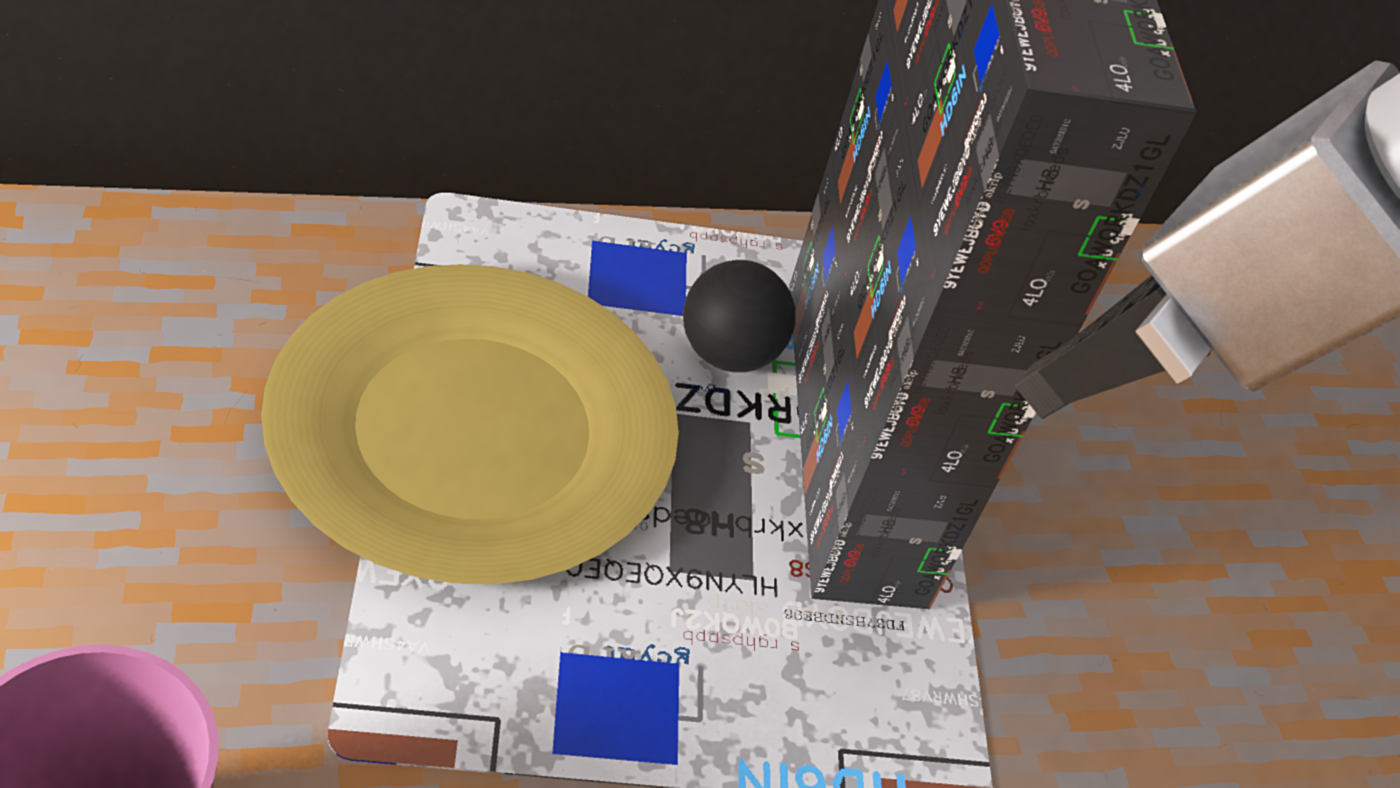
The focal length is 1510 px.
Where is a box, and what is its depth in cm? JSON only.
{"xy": [961, 261], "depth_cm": 52.5}
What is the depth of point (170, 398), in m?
0.700
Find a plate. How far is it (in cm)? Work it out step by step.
Pixel: (469, 424)
Edges: (262, 423), (677, 423)
Size in pixels = 677 - 262 = 415 px
Actual size ≈ 19.1 cm
Depth = focal length * actual size / size in pixels = 1510 * 19.1 / 415 = 69.5 cm
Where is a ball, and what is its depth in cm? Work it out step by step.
Pixel: (739, 316)
Edges: (683, 316), (795, 316)
Size in pixels = 795 - 683 = 112 px
Actual size ≈ 5.5 cm
Depth = focal length * actual size / size in pixels = 1510 * 5.5 / 112 = 74.2 cm
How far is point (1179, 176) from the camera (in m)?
1.242
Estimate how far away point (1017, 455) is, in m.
0.770
